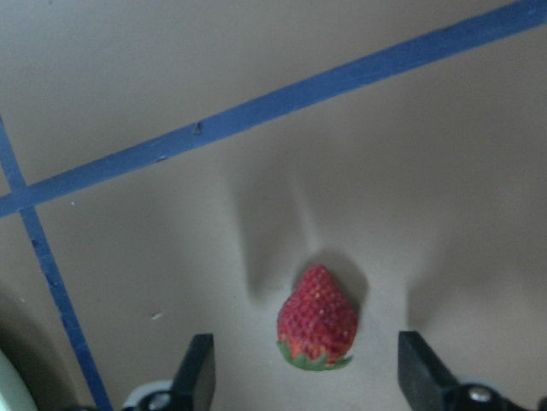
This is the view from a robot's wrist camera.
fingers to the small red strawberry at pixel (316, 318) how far 1.9 cm
